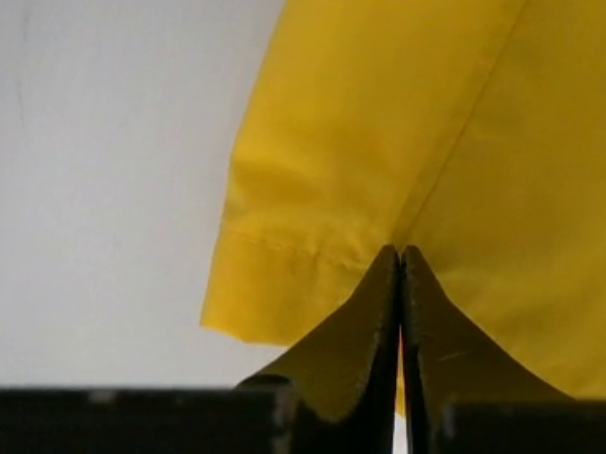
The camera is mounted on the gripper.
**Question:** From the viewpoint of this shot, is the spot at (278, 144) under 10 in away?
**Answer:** yes

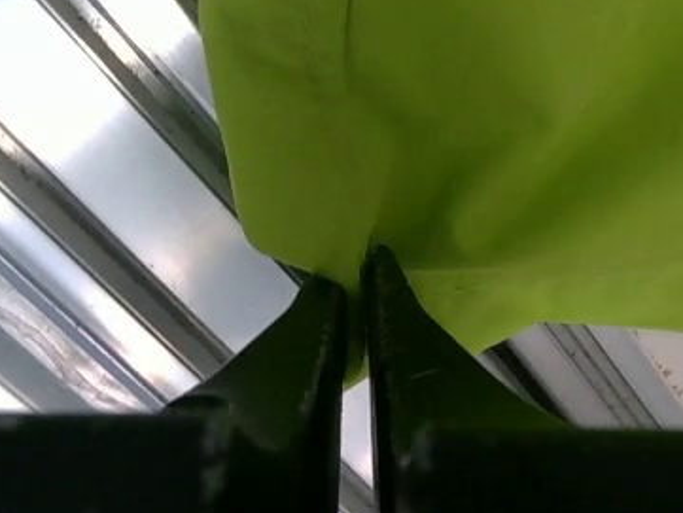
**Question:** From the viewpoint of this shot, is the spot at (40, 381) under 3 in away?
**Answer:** no

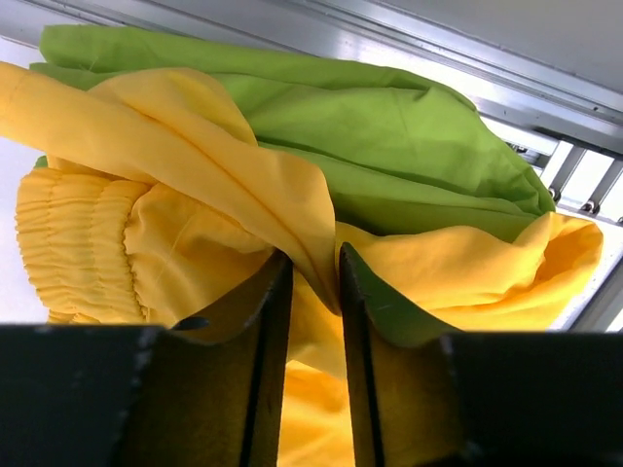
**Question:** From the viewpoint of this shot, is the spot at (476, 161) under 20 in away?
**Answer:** yes

